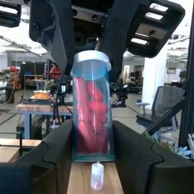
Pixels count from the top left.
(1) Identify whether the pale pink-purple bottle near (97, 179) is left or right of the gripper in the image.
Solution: right
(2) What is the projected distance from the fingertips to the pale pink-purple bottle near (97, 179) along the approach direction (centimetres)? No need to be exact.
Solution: 27
